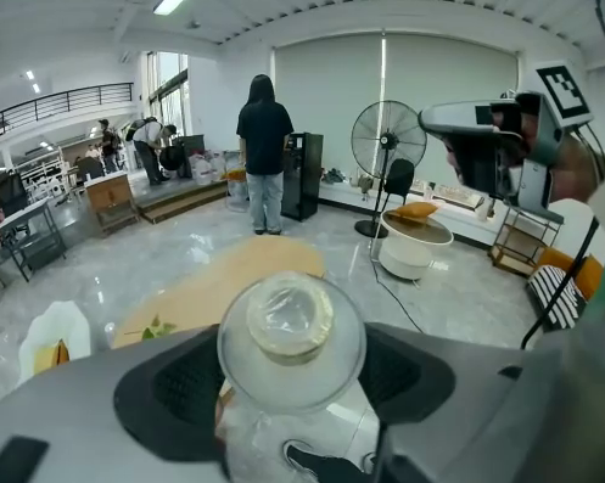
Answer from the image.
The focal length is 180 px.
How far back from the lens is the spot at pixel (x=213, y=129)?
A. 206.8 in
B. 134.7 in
B
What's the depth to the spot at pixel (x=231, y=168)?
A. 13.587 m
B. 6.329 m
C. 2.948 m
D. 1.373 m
C
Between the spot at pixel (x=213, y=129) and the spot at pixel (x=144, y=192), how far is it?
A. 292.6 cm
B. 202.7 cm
B
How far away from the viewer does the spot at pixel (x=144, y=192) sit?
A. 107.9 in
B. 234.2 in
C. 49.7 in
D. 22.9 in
A
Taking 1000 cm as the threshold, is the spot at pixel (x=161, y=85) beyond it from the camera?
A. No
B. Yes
A
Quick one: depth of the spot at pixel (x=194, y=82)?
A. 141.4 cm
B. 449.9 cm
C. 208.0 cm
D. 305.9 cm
D
